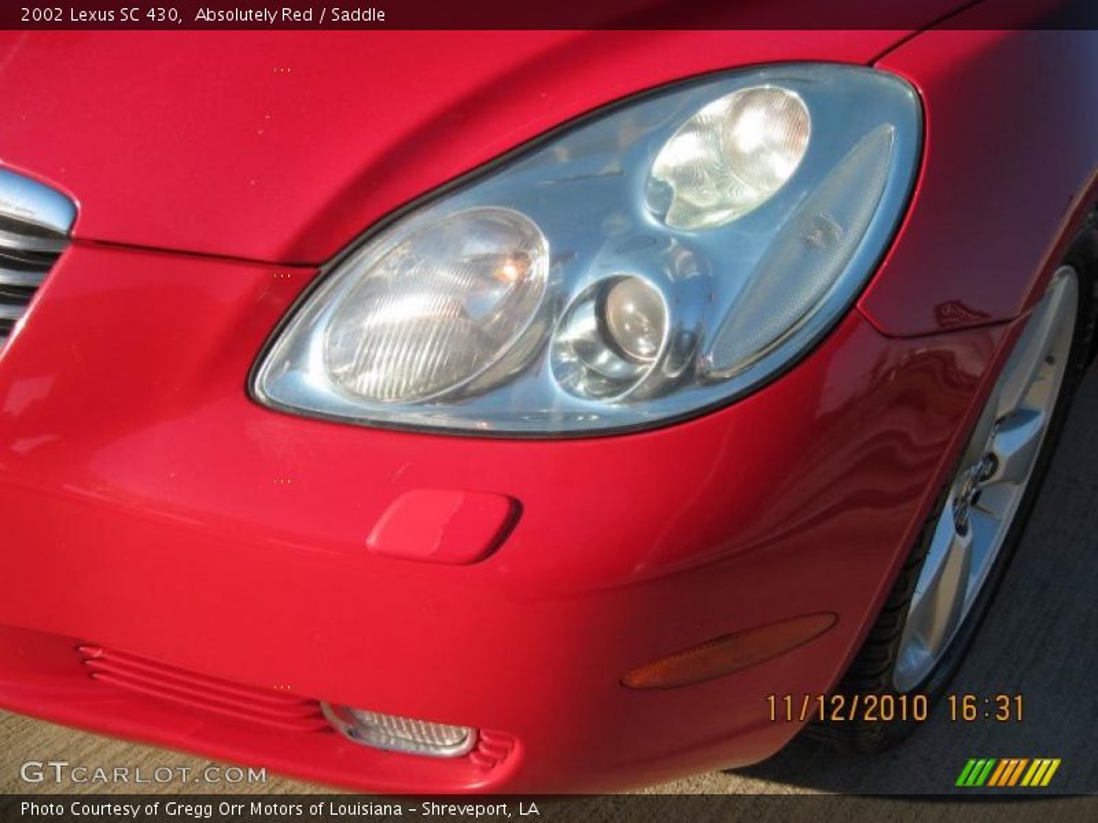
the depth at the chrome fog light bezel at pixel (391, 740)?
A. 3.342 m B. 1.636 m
B.

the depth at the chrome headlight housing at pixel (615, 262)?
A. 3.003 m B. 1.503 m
B.

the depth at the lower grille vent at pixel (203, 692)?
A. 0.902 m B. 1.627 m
B.

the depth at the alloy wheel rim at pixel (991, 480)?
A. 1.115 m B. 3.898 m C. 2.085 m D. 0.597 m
C.

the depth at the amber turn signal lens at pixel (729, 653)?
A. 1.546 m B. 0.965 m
A.

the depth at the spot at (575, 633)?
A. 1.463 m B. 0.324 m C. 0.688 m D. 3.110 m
A.

